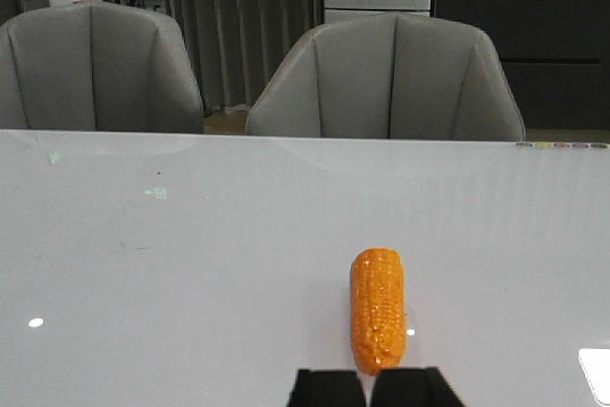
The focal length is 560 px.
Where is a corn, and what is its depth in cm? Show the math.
Position in the image: (377, 309)
Opposite edges: (351, 312), (406, 312)
Size in pixels = 406 - 351 = 55 px
Actual size ≈ 4.0 cm
Depth = focal length × actual size / size in pixels = 560 × 4.0 / 55 = 40.7 cm
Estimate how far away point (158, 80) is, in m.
1.08
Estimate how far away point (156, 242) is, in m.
0.56
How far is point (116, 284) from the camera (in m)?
0.49
